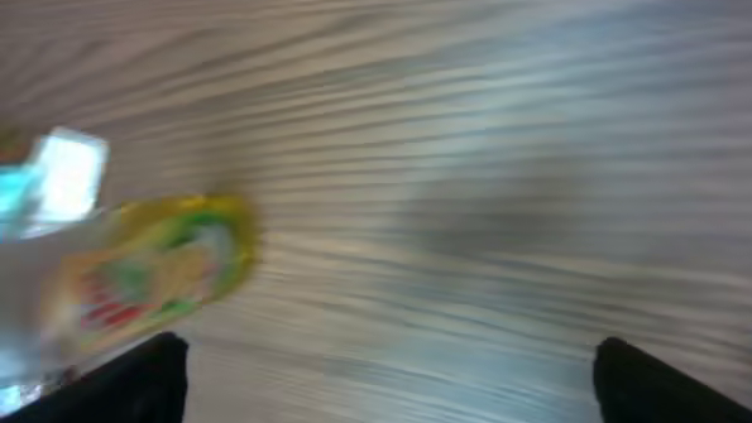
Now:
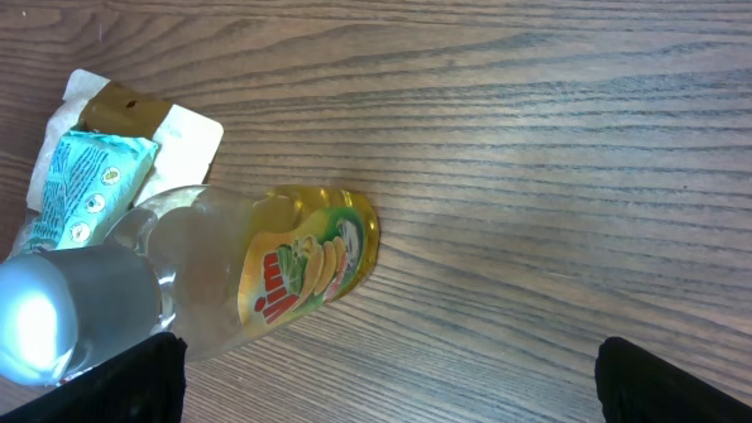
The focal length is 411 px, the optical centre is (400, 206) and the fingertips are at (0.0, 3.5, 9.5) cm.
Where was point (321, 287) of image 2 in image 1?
[183, 291]
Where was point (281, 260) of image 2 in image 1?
[104, 277]
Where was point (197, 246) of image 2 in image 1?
out of view
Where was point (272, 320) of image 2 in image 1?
[115, 331]
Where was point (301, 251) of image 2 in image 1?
[133, 264]
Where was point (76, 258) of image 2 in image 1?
out of view
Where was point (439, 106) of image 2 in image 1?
[284, 100]
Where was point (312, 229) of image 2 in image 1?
[148, 241]
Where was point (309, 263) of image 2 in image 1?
[149, 273]
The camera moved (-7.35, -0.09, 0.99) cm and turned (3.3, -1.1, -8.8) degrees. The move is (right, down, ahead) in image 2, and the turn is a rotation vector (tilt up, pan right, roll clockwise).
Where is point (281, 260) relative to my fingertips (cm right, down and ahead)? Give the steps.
Same point in image 1: (104, 277)
Lens distortion: small
Without the rotation = (104, 277) rotated by (-3.3, 1.1, 8.8) degrees = (104, 255)
Disparity in x = 104 - 281 = -177 px
Pixels from centre = 104 - 400 = -296 px
Depth = (focal length · move right - pixels from centre · move ahead) / disparity = (411 · (-7.35) - (-296) · 0.99) / (-177) = (-3020.85 - (-293.04)) / (-177) = -2727.81 / (-177) = 15.4 cm
Right of the camera = (x - centre x) · depth / focal length = (281 - 400) · 15.4 / 411 = -4.5 cm
Down from the camera = (y - centre y) · depth / focal length = (260 - 206) · 15.4 / 411 = 2.0 cm
Offset = (right, down, depth) - fingertips = (-4.5, 2.0, 15.4) - (0.0, 3.5, 9.5) = (-4.5, -1.5, 5.9) cm
Would the fingertips close on that exact spot? no
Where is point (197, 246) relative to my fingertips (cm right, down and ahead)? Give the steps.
Same point in image 1: out of view, so can't triangulate
Depth ≈ 12.4 cm
Right of the camera = (x - centre x) · depth / focal length = (197 - 400) · 12.4 / 411 = -6.1 cm
Down from the camera = (y - centre y) · depth / focal length = (246 - 206) · 12.4 / 411 = 1.2 cm
Offset = (right, down, depth) - fingertips = (-6.1, 1.2, 12.4) - (0.0, 3.5, 9.5) = (-6.1, -2.3, 2.9) cm
Would the fingertips close on that exact spot? no
